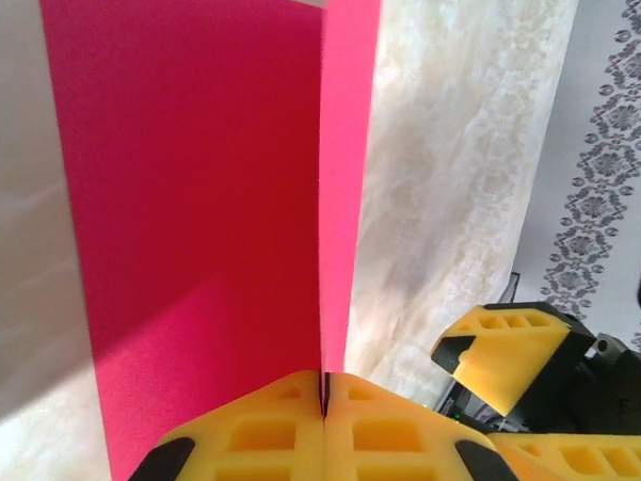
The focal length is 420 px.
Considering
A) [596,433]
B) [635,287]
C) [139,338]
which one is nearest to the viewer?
[139,338]

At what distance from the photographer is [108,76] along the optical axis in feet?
0.249

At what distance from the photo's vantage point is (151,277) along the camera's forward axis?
0.096m

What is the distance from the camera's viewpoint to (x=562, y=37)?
1.367ft

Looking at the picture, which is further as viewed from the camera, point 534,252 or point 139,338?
point 534,252

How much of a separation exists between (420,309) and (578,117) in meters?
0.412

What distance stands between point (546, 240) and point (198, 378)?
0.608 m

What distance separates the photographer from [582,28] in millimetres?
489

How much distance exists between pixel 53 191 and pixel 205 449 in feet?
0.169

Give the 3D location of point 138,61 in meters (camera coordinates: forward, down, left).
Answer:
(0.079, -0.034, 0.035)

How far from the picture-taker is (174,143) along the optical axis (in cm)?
9.0

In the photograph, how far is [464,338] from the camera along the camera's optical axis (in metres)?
0.190

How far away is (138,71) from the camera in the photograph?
0.080m

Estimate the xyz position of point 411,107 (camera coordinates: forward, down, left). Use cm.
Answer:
(18.1, -5.7, -3.9)

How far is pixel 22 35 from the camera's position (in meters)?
0.064

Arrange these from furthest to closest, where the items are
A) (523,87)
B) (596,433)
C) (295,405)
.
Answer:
(523,87), (596,433), (295,405)

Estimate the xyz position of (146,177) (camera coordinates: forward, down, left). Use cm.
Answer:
(8.8, -1.3, 3.6)

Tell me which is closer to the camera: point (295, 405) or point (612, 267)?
point (295, 405)

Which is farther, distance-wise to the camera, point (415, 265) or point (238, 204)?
point (415, 265)

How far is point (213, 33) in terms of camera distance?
0.297ft

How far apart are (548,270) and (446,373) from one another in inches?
12.34

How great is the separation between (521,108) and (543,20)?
0.221ft

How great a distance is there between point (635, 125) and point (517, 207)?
0.184 meters
